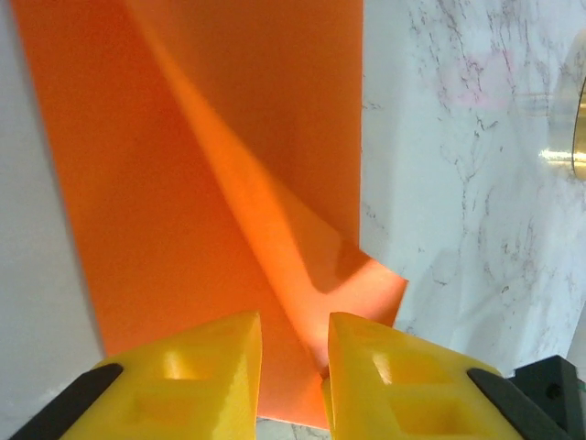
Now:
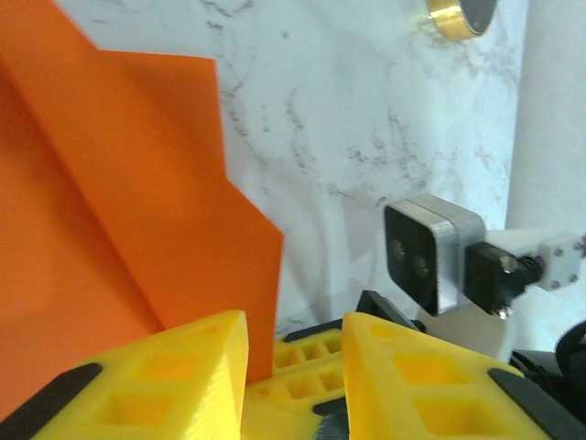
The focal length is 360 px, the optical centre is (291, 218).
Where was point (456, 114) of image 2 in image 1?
[564, 238]
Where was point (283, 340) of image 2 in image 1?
hidden
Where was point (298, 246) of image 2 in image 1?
[458, 300]
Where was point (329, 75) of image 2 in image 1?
[510, 183]
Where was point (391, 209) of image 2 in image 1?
moved
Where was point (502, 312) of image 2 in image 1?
moved
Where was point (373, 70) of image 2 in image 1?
[532, 186]
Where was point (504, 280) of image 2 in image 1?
moved
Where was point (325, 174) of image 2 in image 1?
[487, 253]
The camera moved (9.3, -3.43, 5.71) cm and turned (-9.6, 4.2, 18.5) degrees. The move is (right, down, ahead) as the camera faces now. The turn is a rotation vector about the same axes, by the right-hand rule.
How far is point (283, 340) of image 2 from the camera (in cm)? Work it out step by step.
In image 1: hidden, so can't triangulate
Estimated depth: about 16.8 cm
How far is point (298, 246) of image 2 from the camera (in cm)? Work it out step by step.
In image 1: (458, 300)
Lens distortion: small
Without the rotation = (458, 300) rotated by (9.6, -4.2, -18.5) degrees = (433, 188)
Disparity in x = 433 - 298 = 135 px
Pixels from centre = 433 - 291 = 142 px
Depth = (focal length * move right - pixels from centre * move ahead) / disparity = (360 * 9.3 - 142 * 5.71) / 135 = (3348 - 810.82) / 135 = 2537.18 / 135 = 18.8 cm
